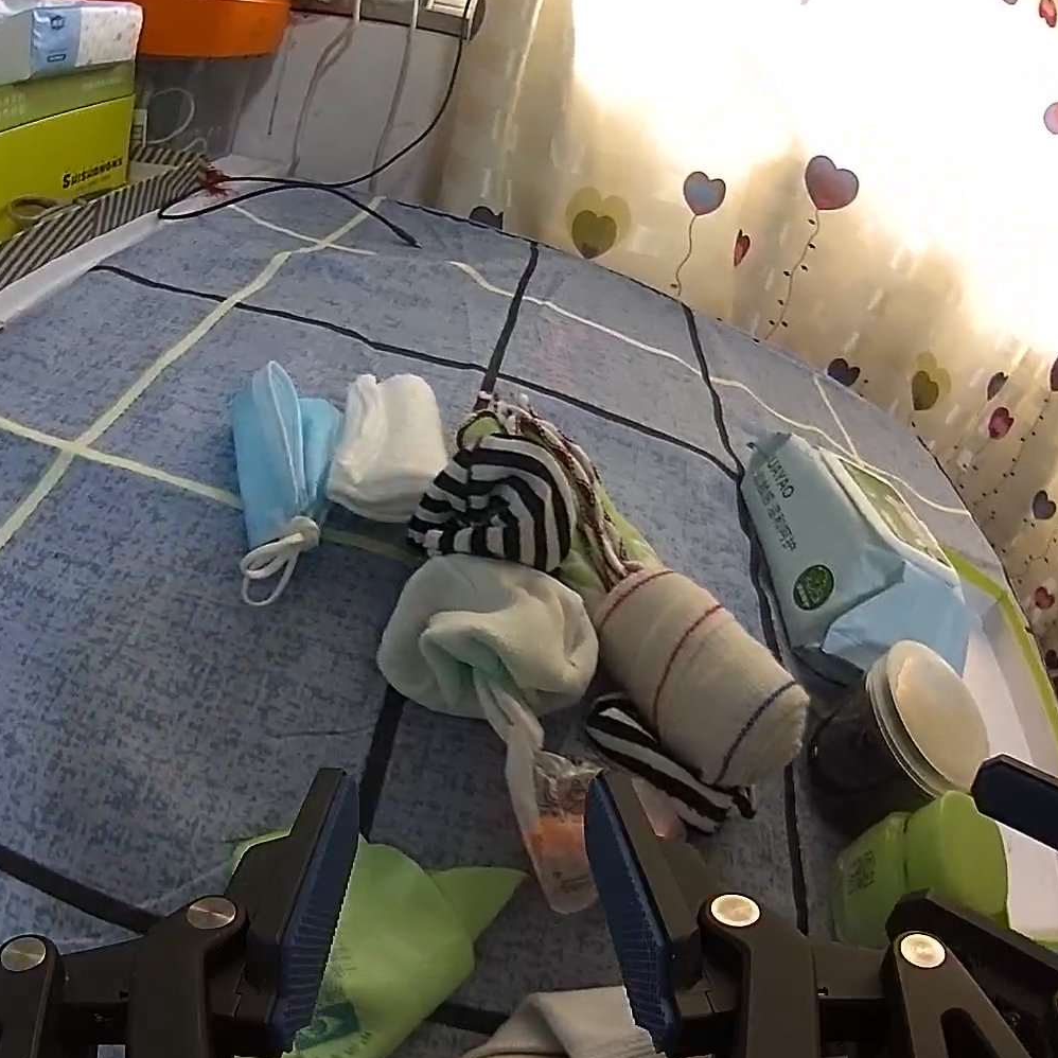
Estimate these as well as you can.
Of two statements, 'the blue face mask is left of the centre' and 'the blue face mask is right of the centre', which is true, the second or the first?
a: the second
b: the first
b
If I put my fingers on the left side of the blue face mask, from the camera's view, are they between the blue face mask and the small plastic packet at [554, 842]?
a: no
b: yes
a
